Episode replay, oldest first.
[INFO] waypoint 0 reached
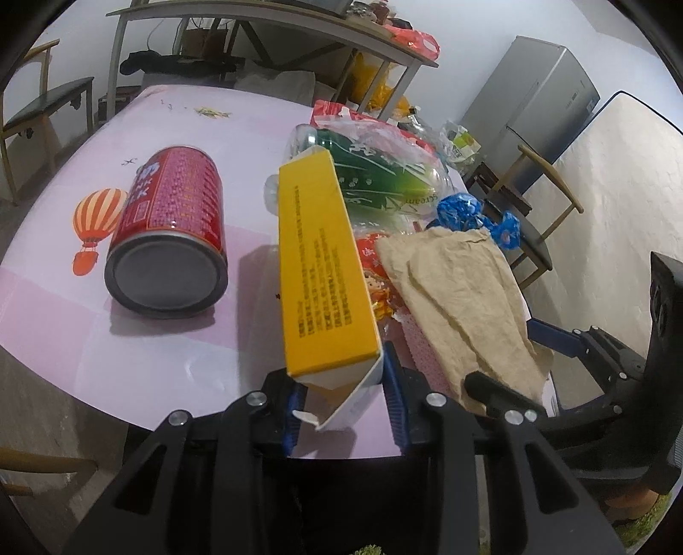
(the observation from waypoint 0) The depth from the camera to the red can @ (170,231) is 8.5 cm.
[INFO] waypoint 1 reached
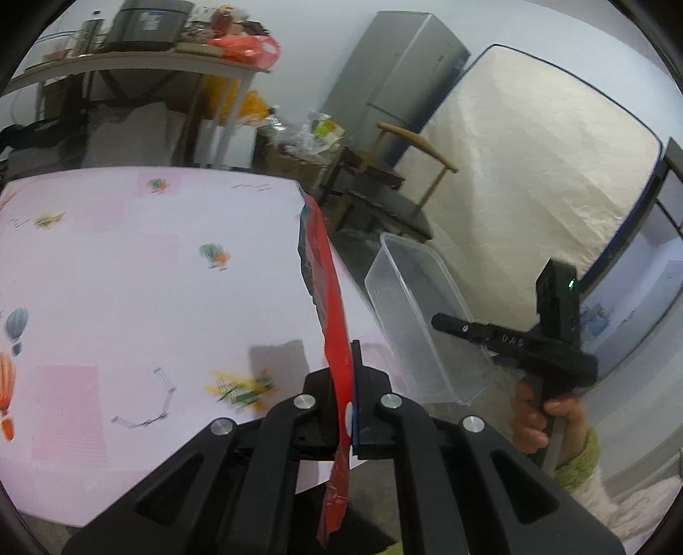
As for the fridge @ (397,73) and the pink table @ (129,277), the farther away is the fridge.
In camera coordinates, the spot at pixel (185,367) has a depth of 20.9 cm.
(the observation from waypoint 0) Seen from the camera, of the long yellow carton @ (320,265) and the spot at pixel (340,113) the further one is the spot at pixel (340,113).
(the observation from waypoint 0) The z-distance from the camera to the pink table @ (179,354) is 11.6 cm.
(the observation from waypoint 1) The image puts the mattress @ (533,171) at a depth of 102.7 cm.
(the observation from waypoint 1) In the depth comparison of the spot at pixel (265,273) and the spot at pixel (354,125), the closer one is the spot at pixel (265,273).
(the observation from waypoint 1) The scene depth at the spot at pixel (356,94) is 144.3 cm.
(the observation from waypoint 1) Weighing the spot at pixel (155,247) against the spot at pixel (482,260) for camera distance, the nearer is the spot at pixel (155,247).
